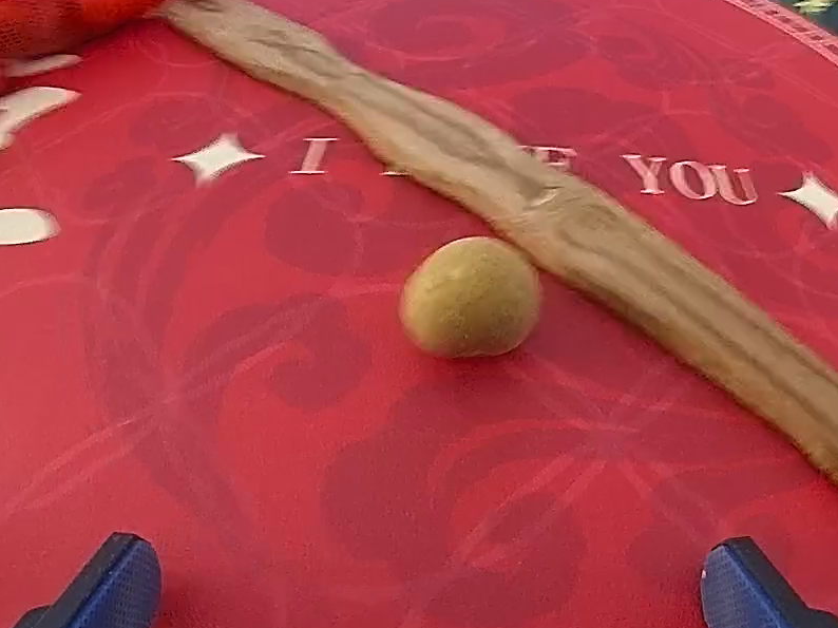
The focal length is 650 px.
What gripper opening do I need for the brown-green fruit at [470, 299]? Answer in cm. Roughly is fine. Tell me briefly.
My estimate is 3 centimeters.

The long wooden back scratcher at [591, 244] or the brown-green fruit at [470, 299]: which one is nearer the camera? Tell me briefly.
The brown-green fruit is nearer.

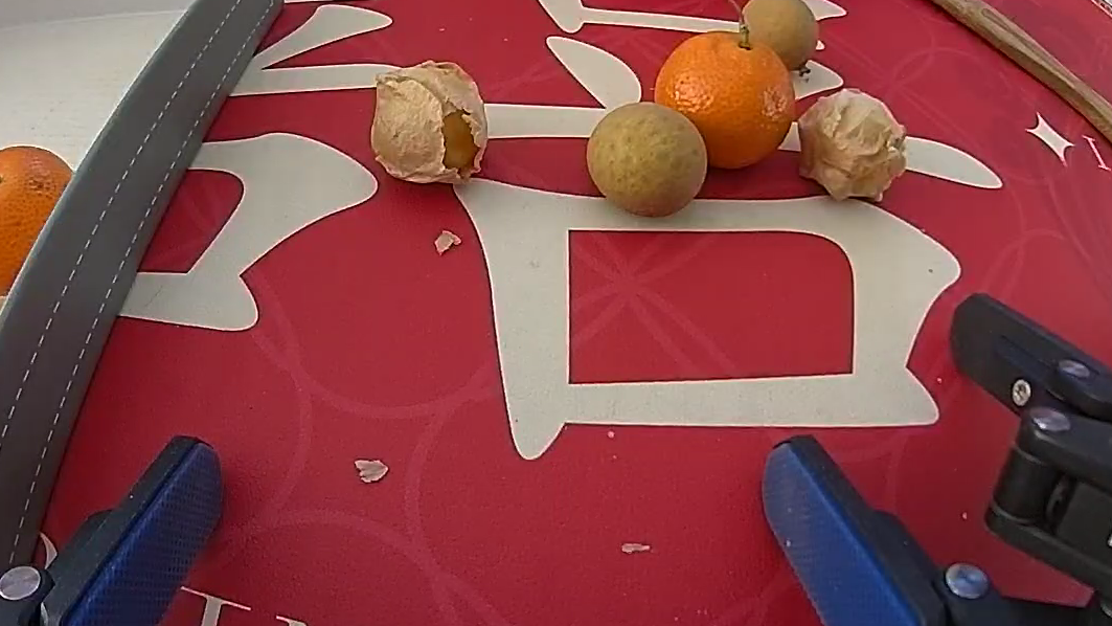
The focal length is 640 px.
What gripper opening do I need for the papery-husked physalis at [429, 124]? Answer in cm. Roughly is fine. Tell me briefly.
My estimate is 3 centimeters.

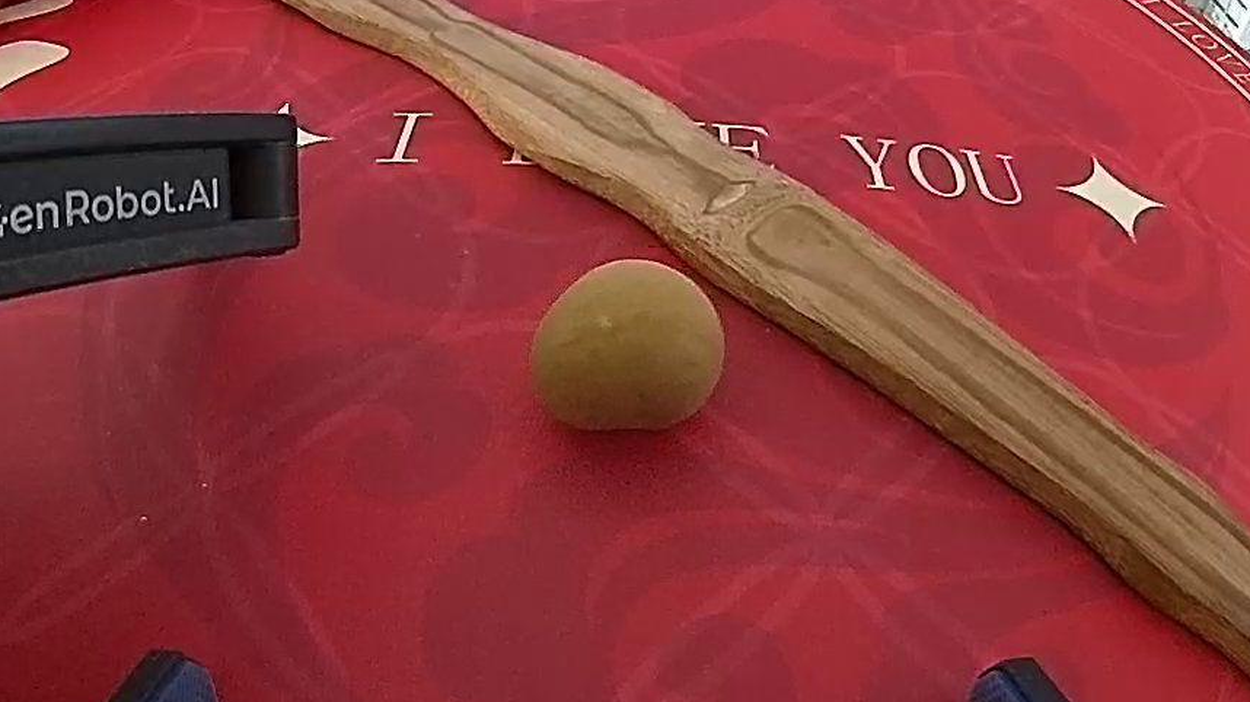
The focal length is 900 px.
What gripper opening do I need for the small round tan-green longan-like fruit at [622, 347]? Answer in cm. Roughly is fine. Tell me briefly.
My estimate is 3 centimeters.

